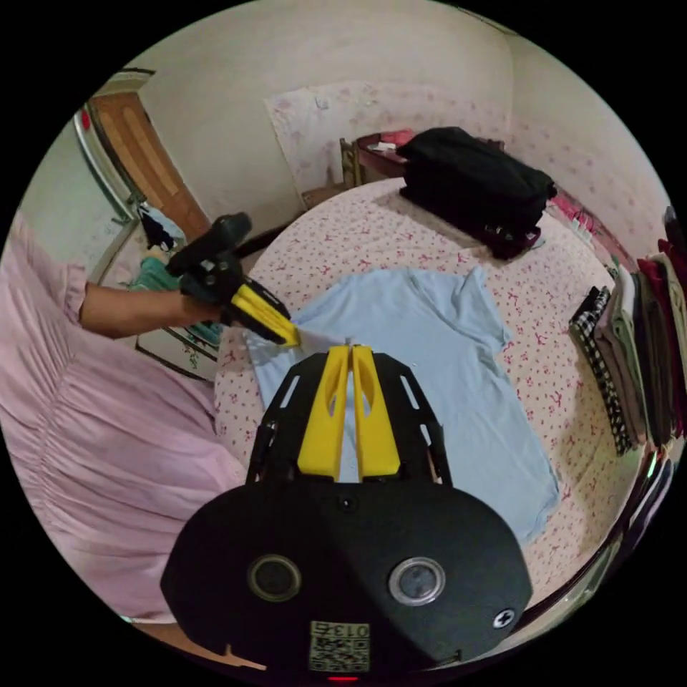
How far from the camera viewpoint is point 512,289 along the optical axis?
315 mm

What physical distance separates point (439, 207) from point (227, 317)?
54.1 cm

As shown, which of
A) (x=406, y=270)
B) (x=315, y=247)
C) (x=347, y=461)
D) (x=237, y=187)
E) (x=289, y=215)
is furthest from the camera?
(x=289, y=215)

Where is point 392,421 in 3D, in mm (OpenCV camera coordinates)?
(18, 28, 73)

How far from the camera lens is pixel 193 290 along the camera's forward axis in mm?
178

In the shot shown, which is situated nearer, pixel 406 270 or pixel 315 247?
pixel 406 270

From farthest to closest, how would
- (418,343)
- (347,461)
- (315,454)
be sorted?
(418,343)
(347,461)
(315,454)

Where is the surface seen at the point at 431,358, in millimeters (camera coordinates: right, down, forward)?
(130, 13, 284)

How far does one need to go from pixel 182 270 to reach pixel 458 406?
0.387 meters

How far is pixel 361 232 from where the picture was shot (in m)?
0.430

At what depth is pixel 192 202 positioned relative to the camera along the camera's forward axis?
3.480 feet

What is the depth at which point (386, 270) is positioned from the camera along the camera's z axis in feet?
1.207

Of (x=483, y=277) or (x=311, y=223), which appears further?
(x=311, y=223)

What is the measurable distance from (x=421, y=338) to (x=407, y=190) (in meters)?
0.464

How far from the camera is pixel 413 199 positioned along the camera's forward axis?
454 millimetres

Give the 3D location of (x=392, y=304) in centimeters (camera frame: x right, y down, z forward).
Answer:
(8.2, -7.7, 33.3)

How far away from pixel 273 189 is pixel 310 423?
197.0 centimetres

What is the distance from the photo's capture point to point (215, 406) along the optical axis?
0.981ft

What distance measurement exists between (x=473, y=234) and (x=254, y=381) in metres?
0.568

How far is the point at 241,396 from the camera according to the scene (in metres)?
0.300

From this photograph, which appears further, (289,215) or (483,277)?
(289,215)

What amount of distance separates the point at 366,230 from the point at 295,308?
26.8 cm

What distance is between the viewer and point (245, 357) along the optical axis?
330 mm
